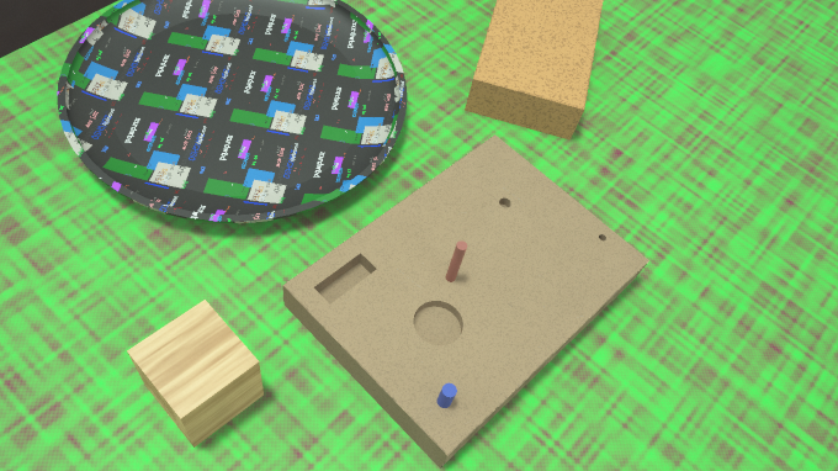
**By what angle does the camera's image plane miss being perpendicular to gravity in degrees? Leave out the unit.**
35

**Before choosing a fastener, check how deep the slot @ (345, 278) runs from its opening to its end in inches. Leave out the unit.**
0.4

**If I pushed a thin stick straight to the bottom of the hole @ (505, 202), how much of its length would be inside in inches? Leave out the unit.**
0.2

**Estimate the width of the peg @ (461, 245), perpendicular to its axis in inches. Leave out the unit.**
0.2

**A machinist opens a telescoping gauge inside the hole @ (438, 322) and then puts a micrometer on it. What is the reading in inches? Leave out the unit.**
1.0

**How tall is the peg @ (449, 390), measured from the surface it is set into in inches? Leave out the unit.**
0.6

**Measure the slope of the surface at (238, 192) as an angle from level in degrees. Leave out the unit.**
4

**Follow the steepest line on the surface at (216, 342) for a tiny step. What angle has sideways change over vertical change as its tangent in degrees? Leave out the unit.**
90

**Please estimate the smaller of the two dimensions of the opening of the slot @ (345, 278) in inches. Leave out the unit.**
0.5

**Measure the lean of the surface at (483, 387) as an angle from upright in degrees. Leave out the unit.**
90

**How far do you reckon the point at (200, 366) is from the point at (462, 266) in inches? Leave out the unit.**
5.6

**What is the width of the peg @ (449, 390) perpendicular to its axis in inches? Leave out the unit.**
0.3

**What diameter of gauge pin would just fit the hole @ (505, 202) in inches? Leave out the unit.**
0.3

